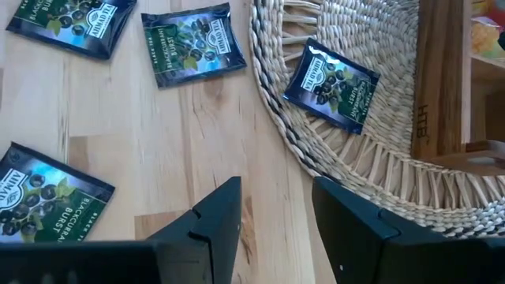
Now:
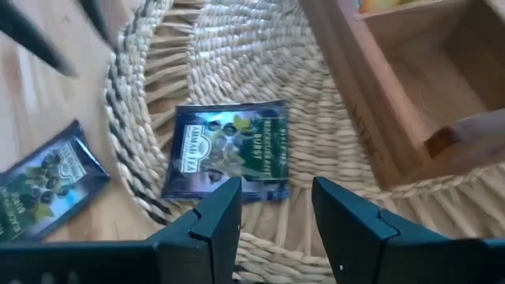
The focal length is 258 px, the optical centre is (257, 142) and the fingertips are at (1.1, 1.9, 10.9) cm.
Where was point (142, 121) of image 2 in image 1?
[276, 33]
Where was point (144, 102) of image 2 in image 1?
[281, 19]
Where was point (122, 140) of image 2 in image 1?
[260, 40]
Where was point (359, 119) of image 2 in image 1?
[423, 113]
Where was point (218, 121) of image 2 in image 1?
[334, 65]
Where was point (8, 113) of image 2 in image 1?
out of view
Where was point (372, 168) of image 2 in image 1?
[412, 144]
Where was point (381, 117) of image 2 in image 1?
[444, 119]
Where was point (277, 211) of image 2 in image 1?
[345, 140]
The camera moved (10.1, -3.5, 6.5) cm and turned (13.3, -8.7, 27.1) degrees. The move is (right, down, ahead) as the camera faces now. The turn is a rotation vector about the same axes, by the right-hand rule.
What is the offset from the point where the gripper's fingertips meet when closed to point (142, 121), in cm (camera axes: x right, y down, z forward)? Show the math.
In image 1: (276, 33)
Lens distortion: small
Without the rotation = (276, 33) rotated by (-13.3, 8.7, -27.1) degrees = (276, 90)
Disparity in x = 276 - 142 = 134 px
Pixels from centre = 276 - 257 = 19 px
Depth = (focal length · move right - pixels from centre · move ahead) / disparity = (258 · 10.1 - 19 · 6.5) / 134 = (2605.8 - 123.5) / 134 = 2482.3 / 134 = 18.5 cm
Right of the camera = (x - centre x) · depth / focal length = (142 - 257) · 18.5 / 258 = -8.2 cm
Down from the camera = (y - centre y) · depth / focal length = (121 - 142) · 18.5 / 258 = -1.5 cm
From the fingertips = (right, down, depth) - fingertips = (-8.2, -1.5, 18.5) - (1.1, 1.9, 10.9) = (-9.3, -3.4, 7.6) cm
Is that point where the fingertips would close? no
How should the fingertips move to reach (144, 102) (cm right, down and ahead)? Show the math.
In image 1: (281, 19)
Lens distortion: small
Without the rotation = (281, 19) rotated by (-13.3, 8.7, -27.1) degrees = (275, 77)
Disparity in x = 275 - 144 = 131 px
Pixels from centre = 275 - 257 = 18 px
Depth = (focal length · move right - pixels from centre · move ahead) / disparity = (258 · 10.1 - 18 · 6.5) / 131 = (2605.8 - 117) / 131 = 2488.8 / 131 = 19.0 cm
Right of the camera = (x - centre x) · depth / focal length = (144 - 257) · 19.0 / 258 = -8.3 cm
Down from the camera = (y - centre y) · depth / focal length = (102 - 142) · 19.0 / 258 = -2.9 cm
From the fingertips = (right, down, depth) - fingertips = (-8.3, -2.9, 19.0) - (1.1, 1.9, 10.9) = (-9.4, -4.8, 8.1) cm
Is that point where the fingertips would close? no
